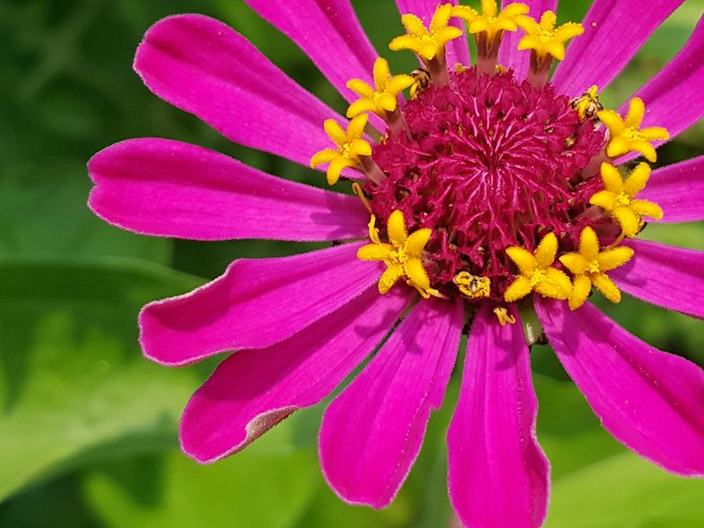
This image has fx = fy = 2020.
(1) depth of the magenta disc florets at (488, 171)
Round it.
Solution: It's about 19 centimeters away.
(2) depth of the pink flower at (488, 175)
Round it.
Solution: It's about 19 centimeters away.
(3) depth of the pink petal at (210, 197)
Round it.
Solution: It's about 18 centimeters away.
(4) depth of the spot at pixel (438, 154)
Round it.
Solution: It's about 19 centimeters away.
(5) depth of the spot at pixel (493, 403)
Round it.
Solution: It's about 18 centimeters away.
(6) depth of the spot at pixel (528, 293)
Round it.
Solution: It's about 18 centimeters away.
